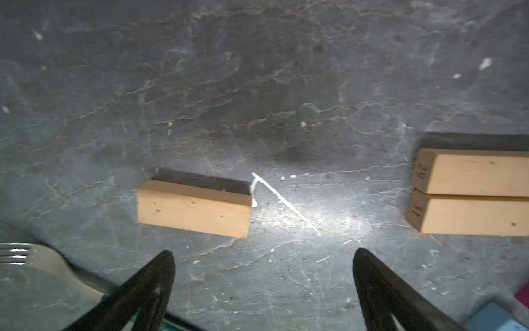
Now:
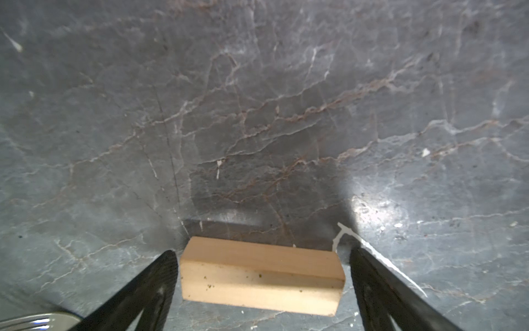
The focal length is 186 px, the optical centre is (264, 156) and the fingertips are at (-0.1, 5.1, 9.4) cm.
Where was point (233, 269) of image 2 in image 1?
[174, 196]
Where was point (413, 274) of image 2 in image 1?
[307, 216]
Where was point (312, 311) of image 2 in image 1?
[231, 233]
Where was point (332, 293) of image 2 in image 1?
[243, 218]
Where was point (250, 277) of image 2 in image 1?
[186, 204]
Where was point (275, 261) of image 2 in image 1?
[205, 195]
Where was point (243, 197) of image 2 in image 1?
[186, 150]
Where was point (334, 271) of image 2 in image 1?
[246, 203]
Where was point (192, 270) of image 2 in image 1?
[145, 197]
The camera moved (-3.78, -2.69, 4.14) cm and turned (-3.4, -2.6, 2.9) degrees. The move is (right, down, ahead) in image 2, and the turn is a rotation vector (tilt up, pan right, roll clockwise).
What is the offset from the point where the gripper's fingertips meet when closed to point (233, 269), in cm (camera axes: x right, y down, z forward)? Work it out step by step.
Same point in image 1: (174, 196)
Lens distortion: small
With the camera's turn undone = (174, 196) rotated by (3.4, 2.6, -2.9) degrees = (187, 188)
Shift in y = 188 - 269 = -81 px
Pixels from centre = 188 - 156 = 32 px
Depth = (focal length * move down - pixels from centre * move ahead) / shift = (186 * (-2.69) - 32 * 4.14) / (-81) = (-500.34 - 132.48) / (-81) = -632.82 / (-81) = 7.8 cm
Right of the camera: about -1.3 cm
Down from the camera: about 4.4 cm
From the fingertips = (right, down, depth) - fingertips = (-1.3, 4.4, 7.8) - (-0.1, 5.1, 9.4) = (-1.2, -0.7, -1.6) cm
Is that point where the fingertips would close? maybe
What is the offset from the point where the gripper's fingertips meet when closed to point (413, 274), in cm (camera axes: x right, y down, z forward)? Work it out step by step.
Same point in image 1: (307, 216)
Lens distortion: small
With the camera's turn undone = (307, 216) rotated by (3.4, 2.6, -2.9) degrees = (318, 202)
Shift in x = 318 - 413 = -95 px
Pixels from centre = 318 - 264 = 54 px
Depth = (focal length * move right - pixels from centre * move ahead) / shift = (186 * (-3.78) - 54 * 4.14) / (-95) = (-703.08 - 223.56) / (-95) = -926.64 / (-95) = 9.8 cm
Right of the camera: about 7.8 cm
Down from the camera: about 5.8 cm
From the fingertips = (right, down, depth) - fingertips = (7.8, 5.8, 9.8) - (-0.1, 5.1, 9.4) = (7.9, 0.7, 0.4) cm
Is that point where the fingertips would close? no
